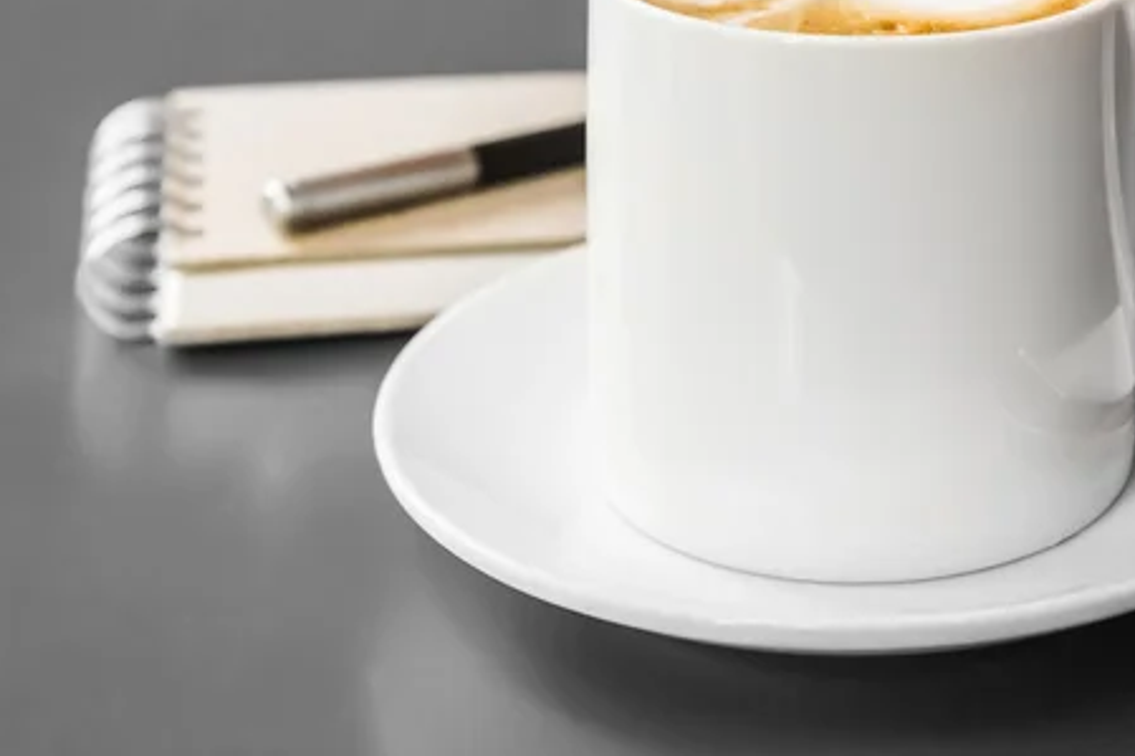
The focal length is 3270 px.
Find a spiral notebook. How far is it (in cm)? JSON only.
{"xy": [334, 276], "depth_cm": 58.7}
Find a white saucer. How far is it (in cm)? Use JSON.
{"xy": [580, 557], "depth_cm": 48.1}
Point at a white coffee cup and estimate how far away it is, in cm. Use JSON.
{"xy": [901, 269], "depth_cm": 46.3}
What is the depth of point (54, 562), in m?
0.508
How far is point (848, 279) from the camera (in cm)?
46.4
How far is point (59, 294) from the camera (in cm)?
60.3
